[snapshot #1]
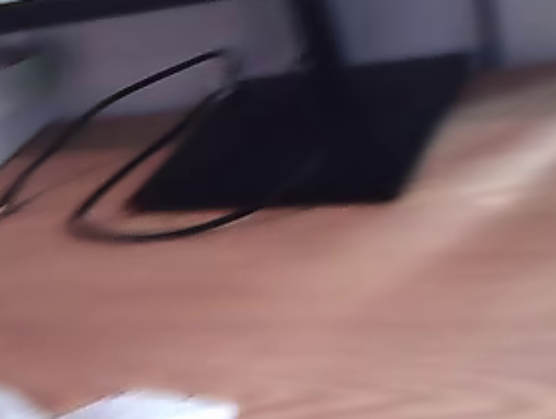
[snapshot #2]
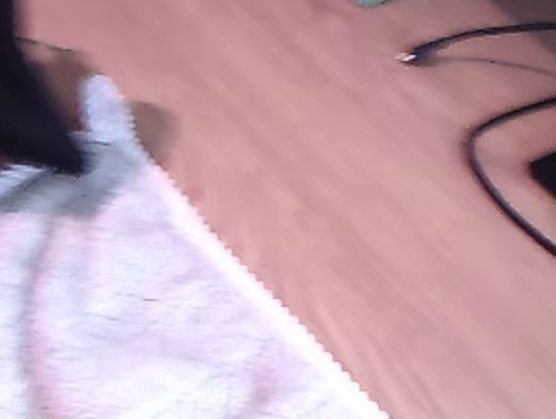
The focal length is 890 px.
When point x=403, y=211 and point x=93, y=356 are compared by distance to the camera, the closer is point x=93, y=356.
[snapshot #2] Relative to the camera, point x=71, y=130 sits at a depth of 43 centimeters.
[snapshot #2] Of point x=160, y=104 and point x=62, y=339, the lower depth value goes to point x=62, y=339.
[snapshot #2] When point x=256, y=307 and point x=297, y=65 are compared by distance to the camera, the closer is point x=256, y=307.
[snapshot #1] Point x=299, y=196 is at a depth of 48 centimeters.
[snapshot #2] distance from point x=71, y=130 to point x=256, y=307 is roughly 12 centimeters
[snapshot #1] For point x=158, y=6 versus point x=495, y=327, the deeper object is point x=158, y=6.
